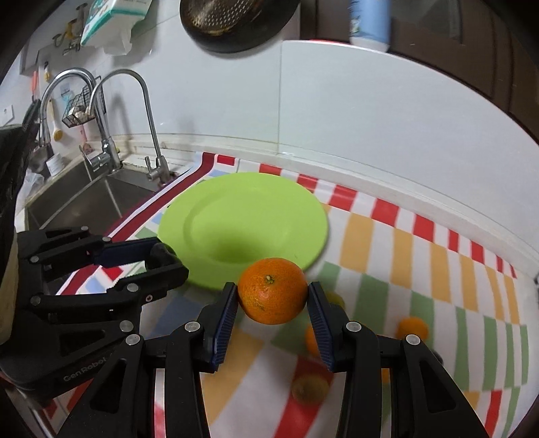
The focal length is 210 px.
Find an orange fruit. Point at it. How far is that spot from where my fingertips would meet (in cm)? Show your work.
Where the fingertips would meet: at (274, 289), depth ≈ 12.9 cm
Orange fruit: at (272, 288), depth ≈ 10.8 cm
Ahead = object depth − fingertip depth = 10.8 − 12.9 = -2.1 cm
Right of the fingertips ≈ -0.1 cm
Down from the fingertips ≈ -0.7 cm
Distance = √(ahead² + right² + down²) = √((-2.1)² + (-0.1)² + (-0.7)²) = 2.2 cm
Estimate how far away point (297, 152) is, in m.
0.336
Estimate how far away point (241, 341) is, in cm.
16.8
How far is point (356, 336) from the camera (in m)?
0.068
